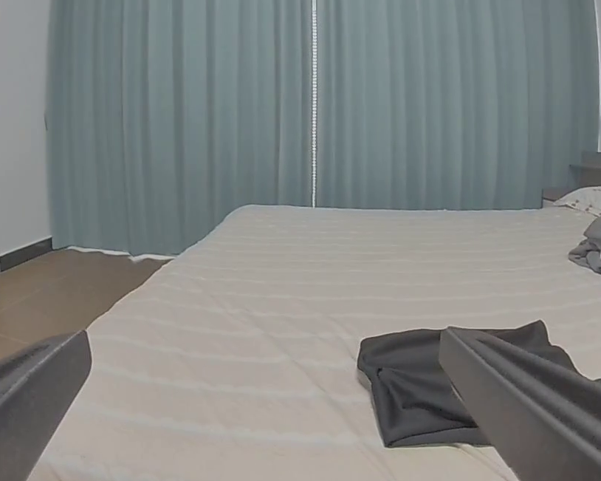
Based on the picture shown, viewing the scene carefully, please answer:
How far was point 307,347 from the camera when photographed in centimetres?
60.7

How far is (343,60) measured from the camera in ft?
5.945

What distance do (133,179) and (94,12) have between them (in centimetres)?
103.3

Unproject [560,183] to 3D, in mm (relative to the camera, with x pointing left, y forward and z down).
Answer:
(-1493, 1960, -259)

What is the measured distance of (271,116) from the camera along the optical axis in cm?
190.4

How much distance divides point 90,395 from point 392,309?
0.533 meters

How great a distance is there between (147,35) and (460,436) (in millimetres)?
2194

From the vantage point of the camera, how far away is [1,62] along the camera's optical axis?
4.943ft

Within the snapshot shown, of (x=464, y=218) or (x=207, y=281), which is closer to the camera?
(x=207, y=281)

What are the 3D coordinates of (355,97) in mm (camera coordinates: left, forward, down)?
(-291, 1861, -719)

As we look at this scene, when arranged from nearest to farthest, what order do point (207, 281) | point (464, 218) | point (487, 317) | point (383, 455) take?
point (383, 455) → point (487, 317) → point (207, 281) → point (464, 218)

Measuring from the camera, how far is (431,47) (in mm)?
1772

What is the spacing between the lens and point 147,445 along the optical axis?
15.08 inches

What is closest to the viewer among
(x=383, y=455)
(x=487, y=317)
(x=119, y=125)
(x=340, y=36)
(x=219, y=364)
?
(x=383, y=455)

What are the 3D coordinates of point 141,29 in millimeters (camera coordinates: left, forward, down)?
(892, 1799, -1154)

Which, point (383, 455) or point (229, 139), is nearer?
point (383, 455)

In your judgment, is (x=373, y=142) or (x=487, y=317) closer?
(x=487, y=317)

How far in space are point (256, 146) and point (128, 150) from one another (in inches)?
29.29

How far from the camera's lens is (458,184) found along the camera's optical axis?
195.9cm

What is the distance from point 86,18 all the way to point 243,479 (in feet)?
7.897

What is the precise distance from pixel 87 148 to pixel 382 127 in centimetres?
168.6

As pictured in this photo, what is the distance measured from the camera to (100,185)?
2056 millimetres

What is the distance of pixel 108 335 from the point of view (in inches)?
22.49
